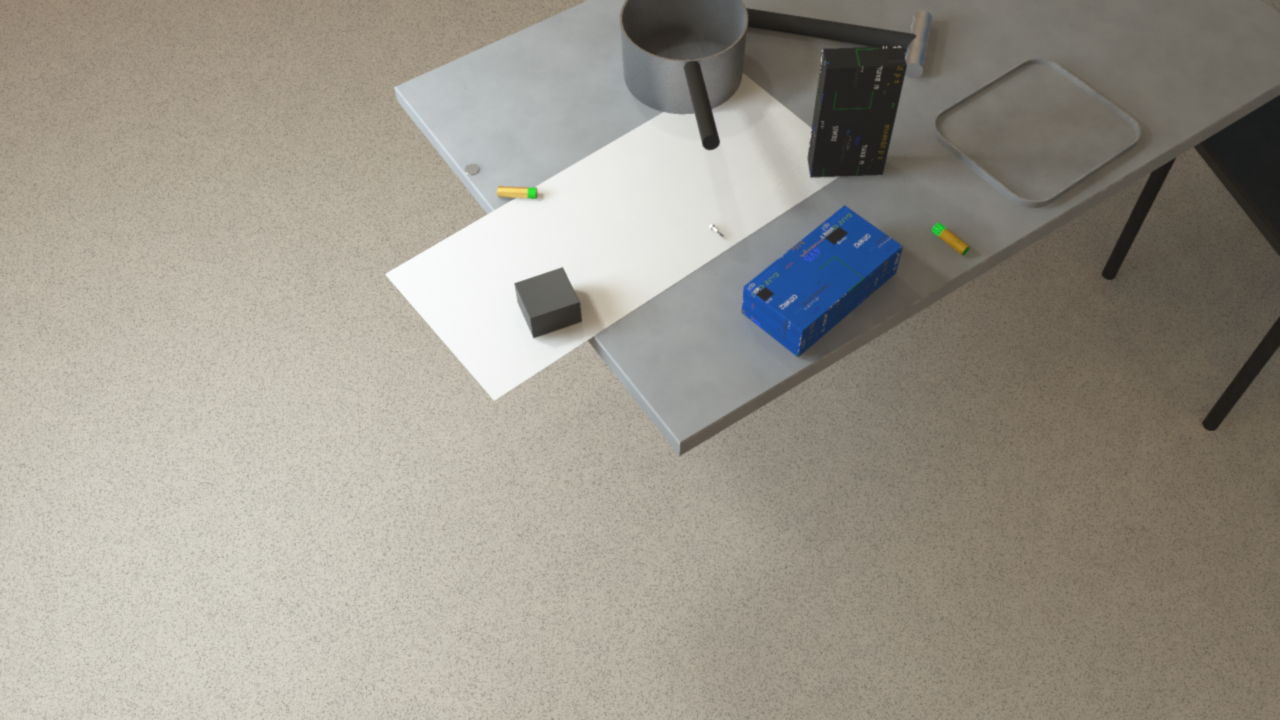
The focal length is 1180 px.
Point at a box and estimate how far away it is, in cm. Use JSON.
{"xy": [855, 110], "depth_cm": 142.4}
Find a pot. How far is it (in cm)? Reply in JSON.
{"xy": [684, 40], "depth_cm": 166.6}
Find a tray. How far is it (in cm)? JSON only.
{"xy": [1035, 132], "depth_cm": 155.6}
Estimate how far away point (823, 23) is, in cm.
165.0
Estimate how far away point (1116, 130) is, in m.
1.55
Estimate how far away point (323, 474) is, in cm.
221.0
